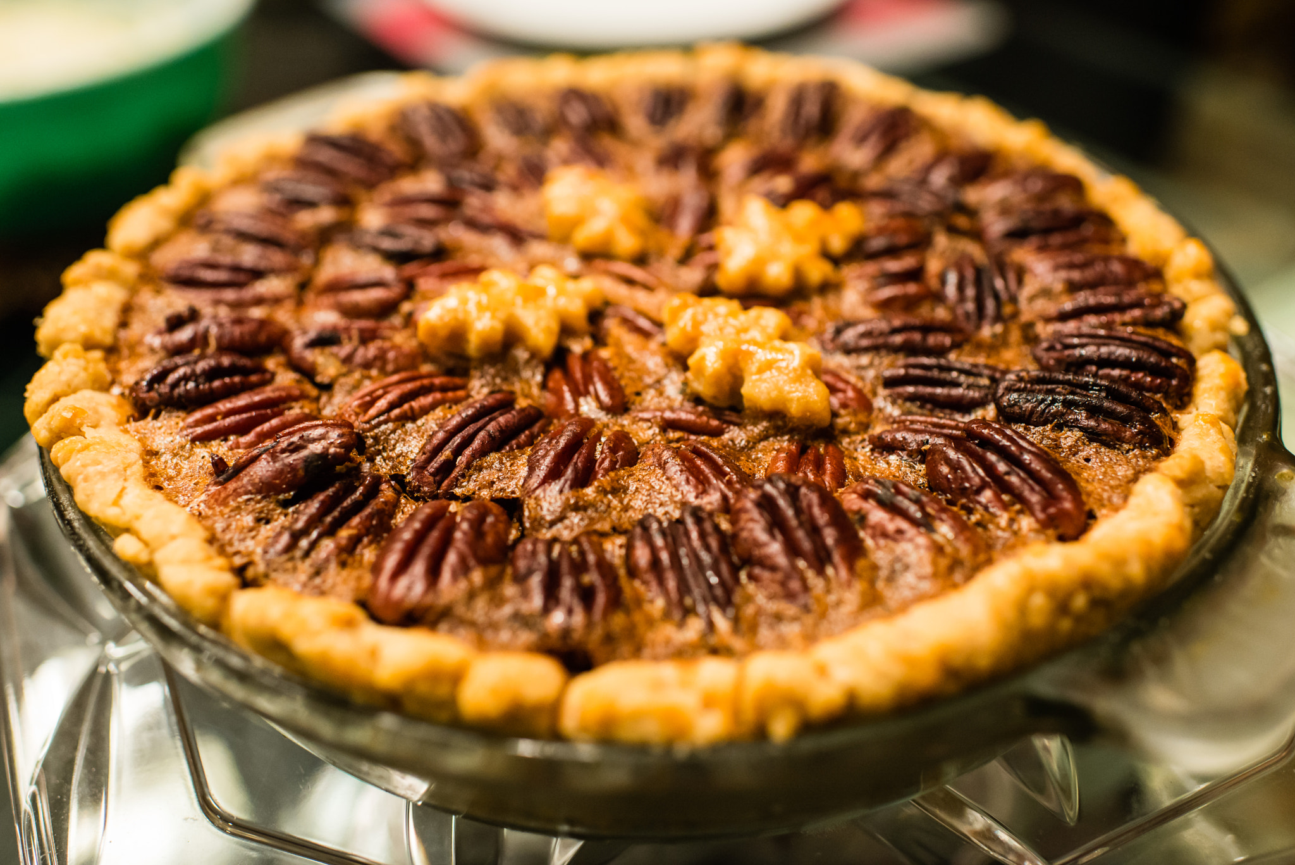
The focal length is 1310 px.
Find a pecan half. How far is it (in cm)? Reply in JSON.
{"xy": [1082, 406], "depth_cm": 26.3}
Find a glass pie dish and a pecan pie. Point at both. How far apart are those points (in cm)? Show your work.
Glass pie dish: at (721, 767), depth ≈ 20.5 cm
Pecan pie: at (652, 400), depth ≈ 28.1 cm
Offset in the image plane ≈ 6.0 cm
Depth offset = 28.1 - 20.5 = 7.6 cm
Distance = √(offset in the image plane² + depth offset²) = √(6.0² + 7.6²) = 9.7 cm
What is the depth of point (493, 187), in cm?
34.5
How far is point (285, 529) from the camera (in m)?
0.242
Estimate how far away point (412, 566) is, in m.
0.232
